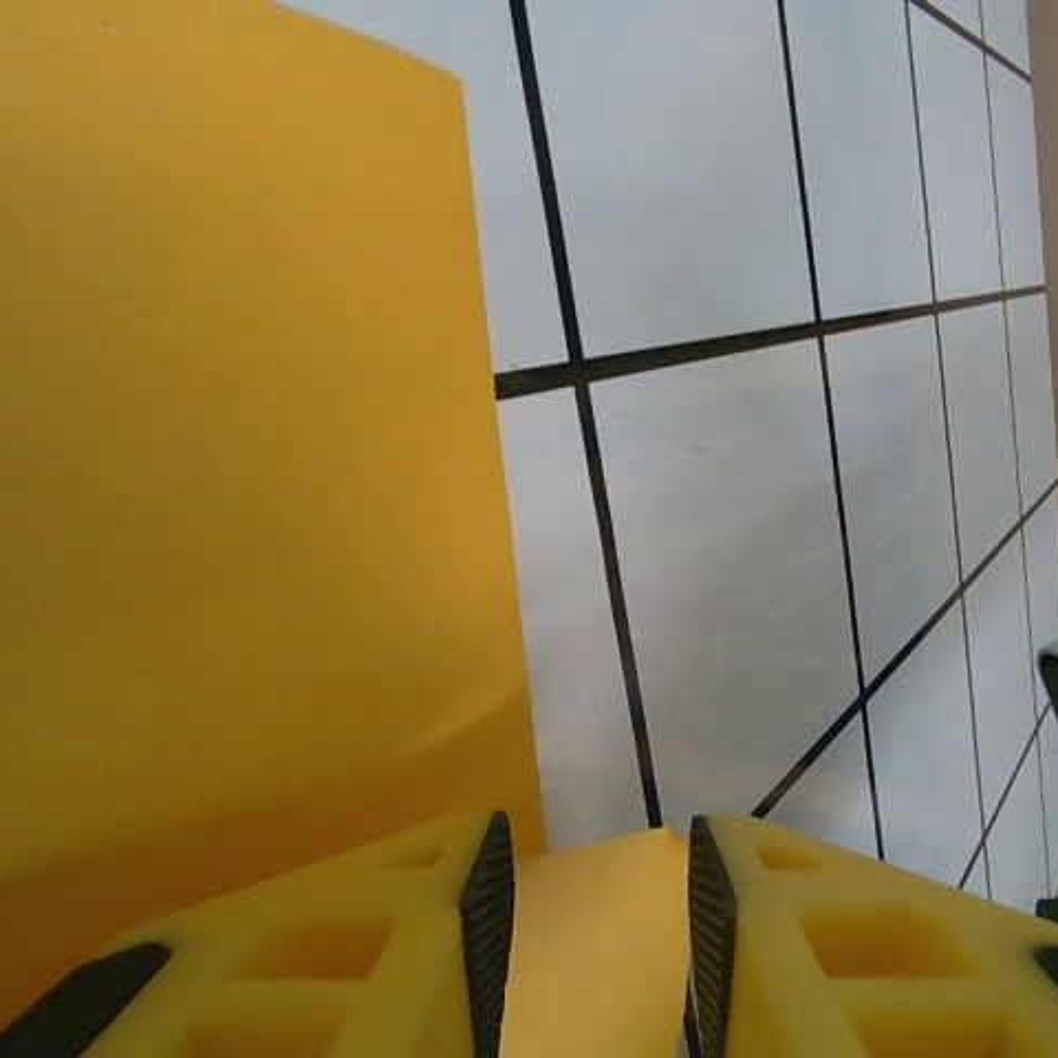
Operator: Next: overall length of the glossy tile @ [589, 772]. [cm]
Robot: roughly 7.4 cm
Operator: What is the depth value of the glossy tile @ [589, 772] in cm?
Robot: roughly 14.5 cm
